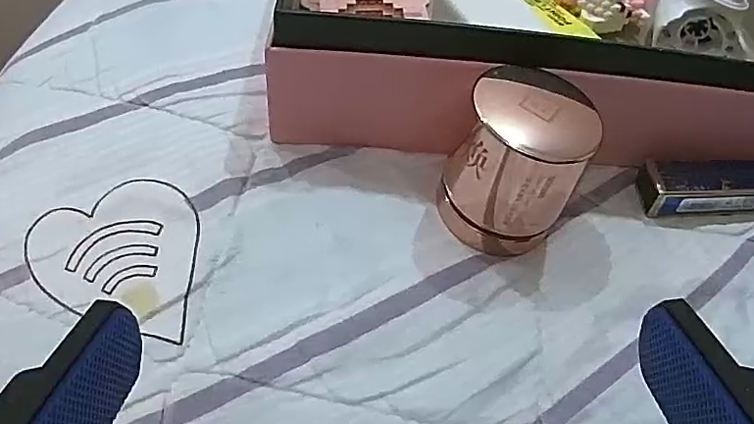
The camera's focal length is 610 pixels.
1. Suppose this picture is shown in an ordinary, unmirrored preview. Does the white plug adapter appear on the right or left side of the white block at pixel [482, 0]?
right
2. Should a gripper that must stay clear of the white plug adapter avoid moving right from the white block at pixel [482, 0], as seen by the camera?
yes
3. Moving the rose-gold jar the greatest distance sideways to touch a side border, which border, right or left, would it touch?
left
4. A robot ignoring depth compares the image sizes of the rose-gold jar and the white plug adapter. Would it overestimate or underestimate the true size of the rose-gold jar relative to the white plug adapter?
overestimate
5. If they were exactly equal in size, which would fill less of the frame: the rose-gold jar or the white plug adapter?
the white plug adapter
